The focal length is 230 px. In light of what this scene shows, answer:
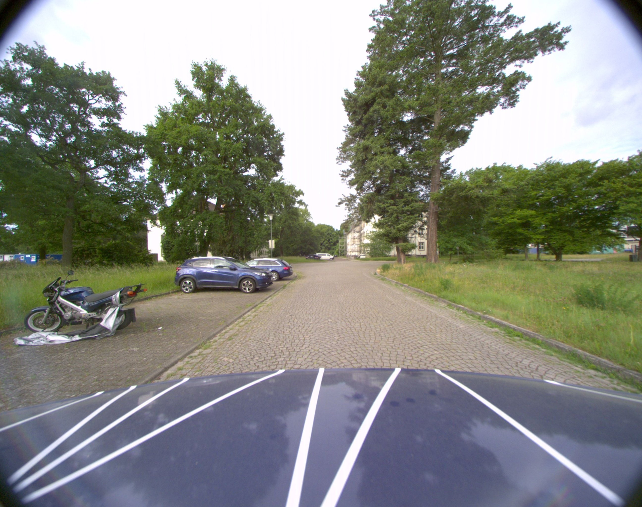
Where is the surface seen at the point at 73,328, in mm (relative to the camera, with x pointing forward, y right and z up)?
(4555, -5023, -1457)

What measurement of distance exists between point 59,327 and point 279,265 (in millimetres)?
9987

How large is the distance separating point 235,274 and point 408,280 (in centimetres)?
876

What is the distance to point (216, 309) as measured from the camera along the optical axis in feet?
24.4

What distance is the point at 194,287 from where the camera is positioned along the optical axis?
31.8 feet

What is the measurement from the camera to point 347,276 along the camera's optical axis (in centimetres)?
1720

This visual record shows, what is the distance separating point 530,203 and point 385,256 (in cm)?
3361

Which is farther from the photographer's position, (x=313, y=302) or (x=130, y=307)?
(x=313, y=302)

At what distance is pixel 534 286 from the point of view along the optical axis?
8258 millimetres

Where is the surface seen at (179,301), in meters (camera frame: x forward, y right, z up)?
(8.63, -5.48, -1.75)

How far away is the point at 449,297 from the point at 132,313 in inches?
347

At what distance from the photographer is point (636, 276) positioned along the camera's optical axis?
34.2ft

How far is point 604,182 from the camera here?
19.4 metres

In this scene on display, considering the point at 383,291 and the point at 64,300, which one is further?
the point at 383,291

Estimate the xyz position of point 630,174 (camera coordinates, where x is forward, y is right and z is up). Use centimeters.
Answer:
(1951, 2666, 709)

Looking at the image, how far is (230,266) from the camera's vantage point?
32.1 feet

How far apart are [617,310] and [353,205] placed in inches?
911

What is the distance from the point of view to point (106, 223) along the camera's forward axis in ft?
73.6

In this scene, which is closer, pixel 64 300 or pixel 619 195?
pixel 64 300

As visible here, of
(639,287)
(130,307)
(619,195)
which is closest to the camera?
(130,307)

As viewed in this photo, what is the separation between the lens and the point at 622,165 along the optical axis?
19331 millimetres

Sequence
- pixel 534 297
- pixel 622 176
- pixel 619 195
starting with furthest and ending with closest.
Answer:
1. pixel 622 176
2. pixel 619 195
3. pixel 534 297

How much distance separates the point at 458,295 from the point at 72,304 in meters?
10.1
